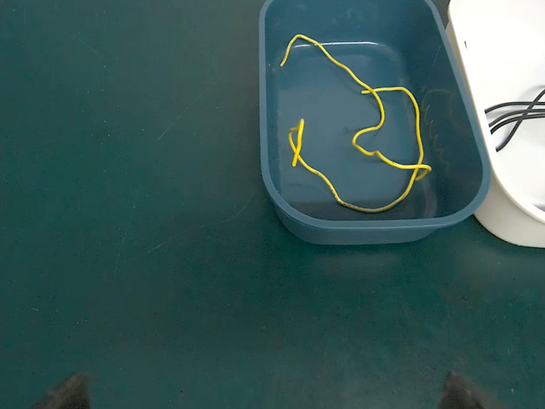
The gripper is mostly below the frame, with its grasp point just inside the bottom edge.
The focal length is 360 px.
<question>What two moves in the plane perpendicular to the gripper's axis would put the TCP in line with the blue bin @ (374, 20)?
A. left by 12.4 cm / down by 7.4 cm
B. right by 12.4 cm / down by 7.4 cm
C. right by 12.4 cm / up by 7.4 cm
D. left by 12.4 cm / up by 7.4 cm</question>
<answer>C. right by 12.4 cm / up by 7.4 cm</answer>
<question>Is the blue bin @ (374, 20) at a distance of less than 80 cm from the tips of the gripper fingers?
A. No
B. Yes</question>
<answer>B. Yes</answer>
